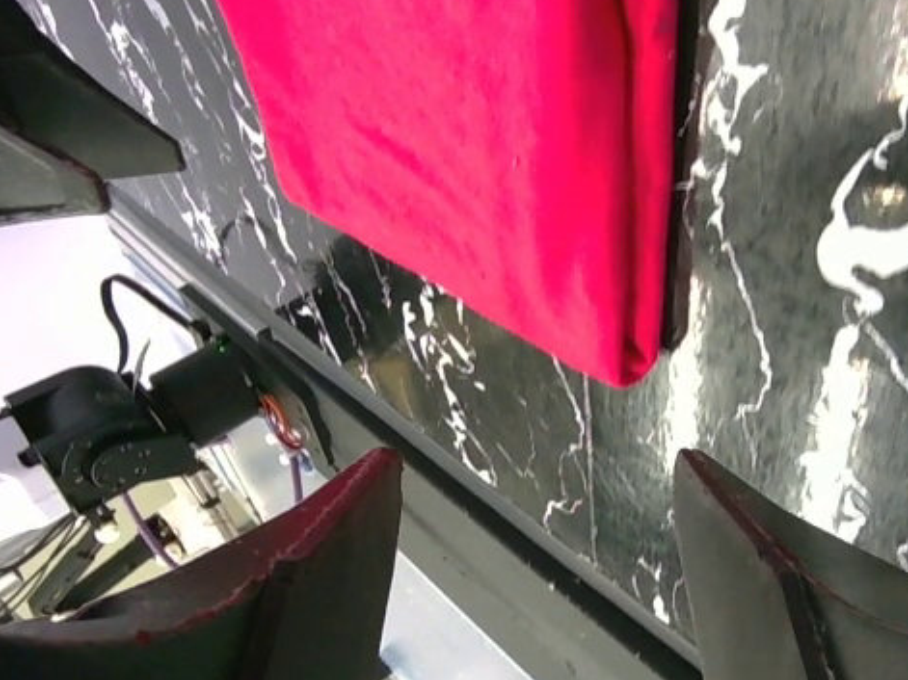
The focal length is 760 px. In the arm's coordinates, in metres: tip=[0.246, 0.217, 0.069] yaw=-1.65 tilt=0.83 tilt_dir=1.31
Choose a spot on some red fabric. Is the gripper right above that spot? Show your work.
Red fabric: at (455, 56)
Where the gripper would land: (722, 326)
Gap right in the image ≈ -0.064 m
Gap up in the image ≈ 0.052 m
Image right, in the arm's axes = (cos(yaw), sin(yaw)) = (cos(-1.65), sin(-1.65)) = (-0.079, -0.997)
Image up, in the arm's axes = (-sin(yaw), cos(yaw)) = (0.997, -0.079)
Move = gap right × image right + gap up × image up = -0.064 × (-0.079, -0.997) + 0.052 × (0.997, -0.079) = (0.057, 0.060) m
Target = tip + move = (0.246, 0.217) + (0.057, 0.060) = (0.303, 0.277) m
Distance to move = √(0.057² + 0.060²) = 0.083 m
Lined up (within 0.02 m)? 0.083 ≥ 0.02, so no
